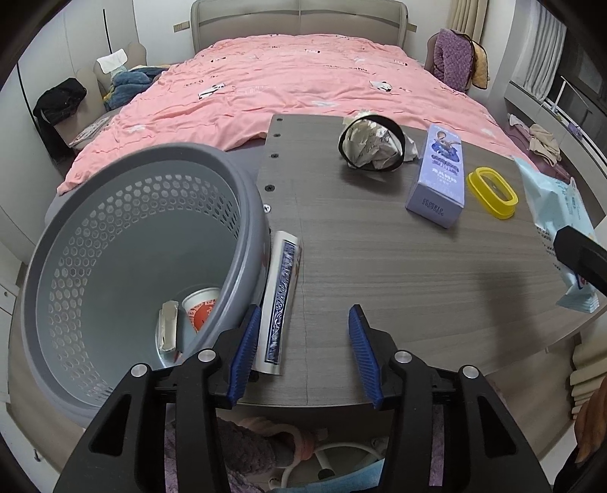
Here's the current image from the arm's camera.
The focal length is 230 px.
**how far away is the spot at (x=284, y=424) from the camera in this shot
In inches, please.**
about 19.0 in

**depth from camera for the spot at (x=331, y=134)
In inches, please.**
about 9.4 in

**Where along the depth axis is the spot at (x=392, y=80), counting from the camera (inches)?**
about 26.2 in

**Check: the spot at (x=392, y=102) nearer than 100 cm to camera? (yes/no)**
yes

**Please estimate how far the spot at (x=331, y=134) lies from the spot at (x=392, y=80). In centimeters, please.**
about 76.7 cm

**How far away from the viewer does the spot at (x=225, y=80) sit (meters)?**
about 0.615 m

